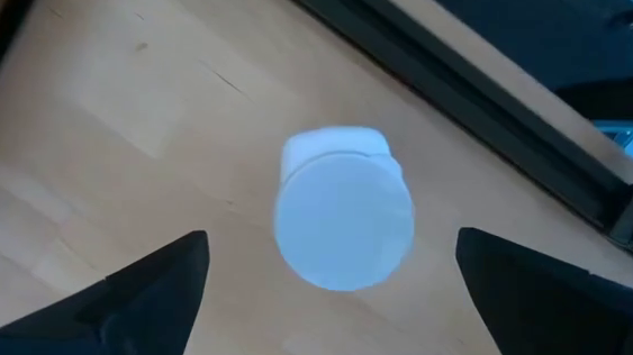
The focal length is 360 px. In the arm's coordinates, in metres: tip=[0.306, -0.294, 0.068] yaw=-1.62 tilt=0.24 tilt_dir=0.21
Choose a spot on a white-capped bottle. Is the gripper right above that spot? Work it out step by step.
White-capped bottle: pixel (345, 222)
Spot straight below the gripper: (334, 246)
Error right in the picture ≈ 0.003 m
Error up in the picture ≈ 0.010 m
Picture right, in the arm's axes = (cos(yaw), sin(yaw)) = (cos(-1.62), sin(-1.62)) = (-0.049, -0.999)
Picture up, in the arm's axes = (-sin(yaw), cos(yaw)) = (0.999, -0.049)
Move = error right × picture right + error up × picture up = 0.003 × (-0.049, -0.999) + 0.010 × (0.999, -0.049) = (0.010, -0.003) m
Goal = tip + move = (0.306, -0.294) + (0.010, -0.003) = (0.316, -0.297) m
Length of the move = √(0.010² + (-0.003)²) = 0.010 m
Lined up (within 0.02 m)? 0.010 < 0.02, so yes
